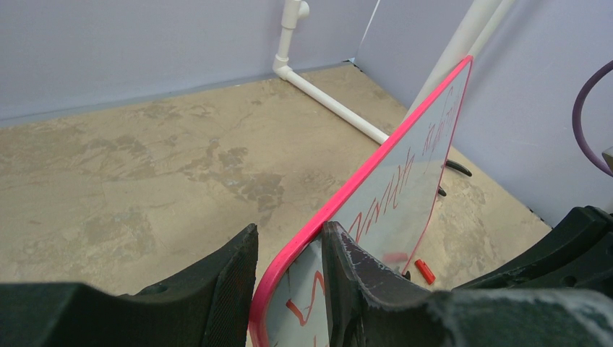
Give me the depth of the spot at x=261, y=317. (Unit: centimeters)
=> 12.7 cm
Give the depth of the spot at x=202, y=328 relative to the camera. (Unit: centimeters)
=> 6.6 cm
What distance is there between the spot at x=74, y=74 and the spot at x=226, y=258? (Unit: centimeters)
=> 58.7 cm
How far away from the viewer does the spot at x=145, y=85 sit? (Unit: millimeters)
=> 603 mm
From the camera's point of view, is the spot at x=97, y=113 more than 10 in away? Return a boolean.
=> true
